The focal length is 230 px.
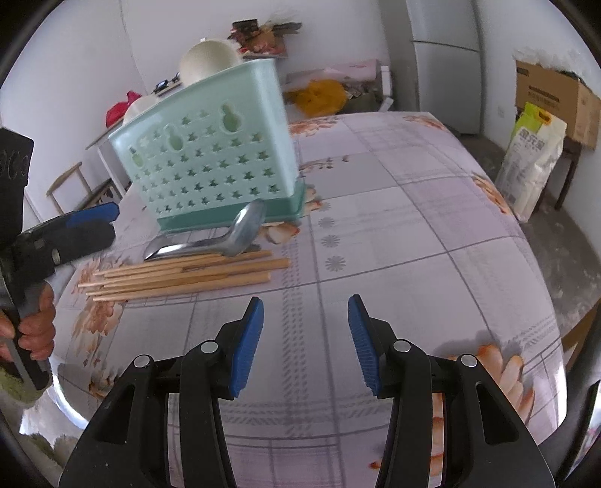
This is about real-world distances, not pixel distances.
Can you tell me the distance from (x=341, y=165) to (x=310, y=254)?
0.486 feet

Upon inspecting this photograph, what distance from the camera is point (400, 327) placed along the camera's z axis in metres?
0.124

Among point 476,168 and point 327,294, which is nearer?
point 327,294

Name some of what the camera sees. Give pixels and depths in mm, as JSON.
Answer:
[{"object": "mint utensil caddy", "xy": [214, 165], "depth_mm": 179}, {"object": "floral-clothed table", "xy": [394, 233], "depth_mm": 177}]

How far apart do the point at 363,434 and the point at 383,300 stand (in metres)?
0.083

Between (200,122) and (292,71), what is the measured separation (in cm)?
202.5

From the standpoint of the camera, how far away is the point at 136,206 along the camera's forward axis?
0.350 m

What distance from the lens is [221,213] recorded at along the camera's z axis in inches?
8.59

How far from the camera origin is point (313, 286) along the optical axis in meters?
0.157

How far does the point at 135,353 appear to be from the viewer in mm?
137

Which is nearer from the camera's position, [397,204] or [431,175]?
[397,204]

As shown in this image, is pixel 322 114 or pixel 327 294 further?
pixel 322 114

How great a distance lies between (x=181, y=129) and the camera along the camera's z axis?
156mm

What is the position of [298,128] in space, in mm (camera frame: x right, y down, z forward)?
(-18, -242, 422)

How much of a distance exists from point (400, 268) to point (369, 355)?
3.54 inches

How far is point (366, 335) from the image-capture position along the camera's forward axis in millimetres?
85

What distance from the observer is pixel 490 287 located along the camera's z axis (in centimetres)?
12.3

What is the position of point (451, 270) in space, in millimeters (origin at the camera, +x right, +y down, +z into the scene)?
(102, 16, 141)
